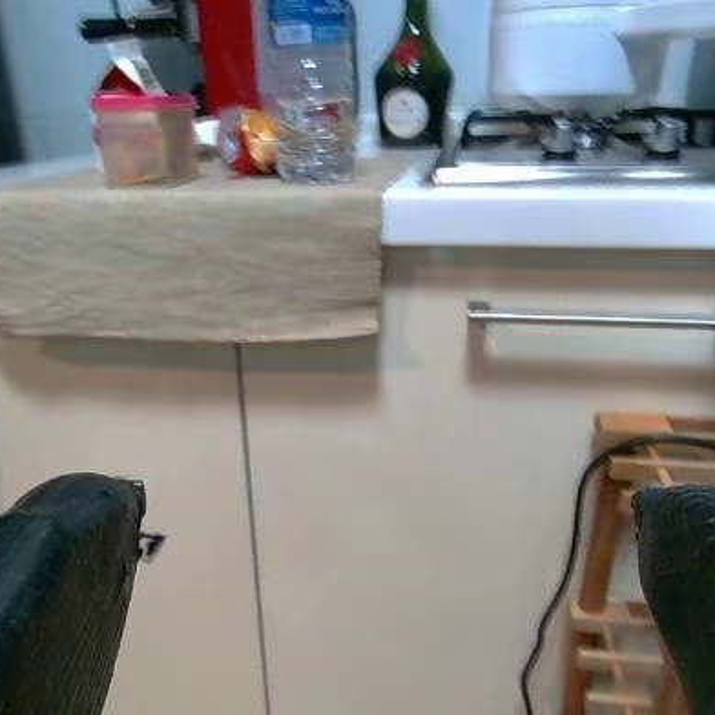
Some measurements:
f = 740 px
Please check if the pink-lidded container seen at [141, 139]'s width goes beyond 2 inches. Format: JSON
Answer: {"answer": true}
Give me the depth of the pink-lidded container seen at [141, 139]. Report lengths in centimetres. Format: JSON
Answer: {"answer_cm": 56.8}
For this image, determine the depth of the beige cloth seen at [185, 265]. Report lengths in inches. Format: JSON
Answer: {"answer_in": 21.9}
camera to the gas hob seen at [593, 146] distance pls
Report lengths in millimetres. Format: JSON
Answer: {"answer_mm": 588}
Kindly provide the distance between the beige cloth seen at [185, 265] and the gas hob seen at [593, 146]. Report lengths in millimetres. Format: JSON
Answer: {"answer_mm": 337}
